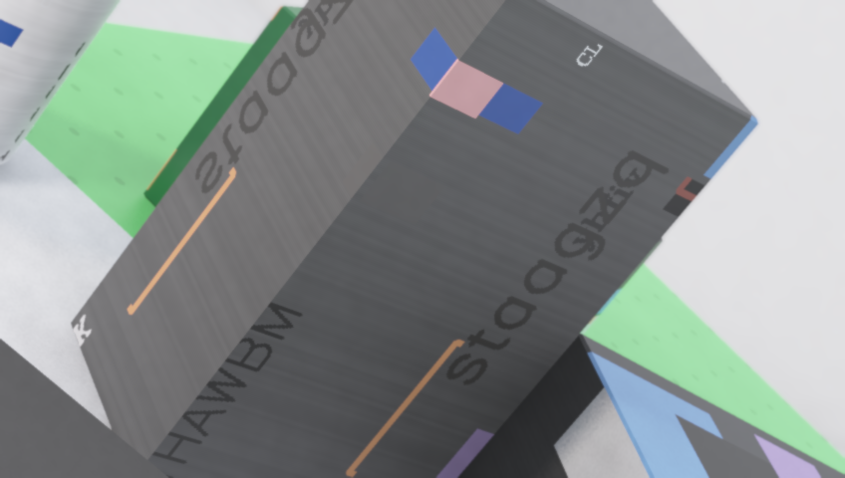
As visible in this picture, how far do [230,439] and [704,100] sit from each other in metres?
0.143

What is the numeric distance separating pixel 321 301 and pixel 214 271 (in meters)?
0.031

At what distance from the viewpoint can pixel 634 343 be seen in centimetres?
81.5

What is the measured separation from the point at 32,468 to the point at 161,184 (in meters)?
0.216

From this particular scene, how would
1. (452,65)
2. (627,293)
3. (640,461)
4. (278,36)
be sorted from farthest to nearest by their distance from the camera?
1. (627,293)
2. (278,36)
3. (640,461)
4. (452,65)

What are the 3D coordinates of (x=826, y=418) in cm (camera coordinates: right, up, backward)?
(81.1, -36.1, -393.2)

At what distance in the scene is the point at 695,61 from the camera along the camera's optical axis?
1.619 ft

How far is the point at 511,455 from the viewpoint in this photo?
51.5 cm

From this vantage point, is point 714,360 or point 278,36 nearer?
point 278,36

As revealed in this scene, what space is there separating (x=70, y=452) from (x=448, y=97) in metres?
0.115

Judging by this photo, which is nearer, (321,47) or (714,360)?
(321,47)

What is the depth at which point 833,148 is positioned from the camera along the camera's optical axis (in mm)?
3758

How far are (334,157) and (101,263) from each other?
129mm

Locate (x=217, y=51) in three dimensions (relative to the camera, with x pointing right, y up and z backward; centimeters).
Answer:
(-8.1, 7.4, -77.4)

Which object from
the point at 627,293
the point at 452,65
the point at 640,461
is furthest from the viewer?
the point at 627,293

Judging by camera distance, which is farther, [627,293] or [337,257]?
[627,293]

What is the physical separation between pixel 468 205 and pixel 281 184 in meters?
0.046

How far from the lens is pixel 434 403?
0.503 meters

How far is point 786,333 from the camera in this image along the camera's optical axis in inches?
152.96

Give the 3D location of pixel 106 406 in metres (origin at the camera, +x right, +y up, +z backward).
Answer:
(-0.080, -0.043, -0.496)

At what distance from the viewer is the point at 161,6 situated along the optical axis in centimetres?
346.3

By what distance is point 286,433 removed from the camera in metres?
0.489

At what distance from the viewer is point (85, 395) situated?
49.8 centimetres
